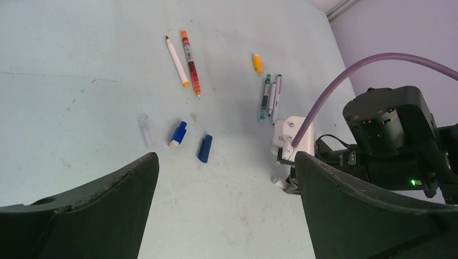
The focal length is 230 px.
**Where is the green pen left-right relative to the gripper fingers, and how far?
A) 82 millimetres to the right
B) 82 millimetres to the left**
A) 82 millimetres to the right

**Estimate depth: the stubby blue pen cap located at <204, 152>.
A) 726 millimetres
B) 151 millimetres
C) 1590 millimetres
D) 331 millimetres**
D) 331 millimetres

**What's the along-axis gap between the gripper tips and the green pen?
A) 589 millimetres
B) 1123 millimetres
C) 309 millimetres**
C) 309 millimetres

**Q: lateral offset of the stubby blue pen cap located at <204, 152> from the end effector's fingertips.
A) 35 millimetres to the left
B) 35 millimetres to the right**
A) 35 millimetres to the left

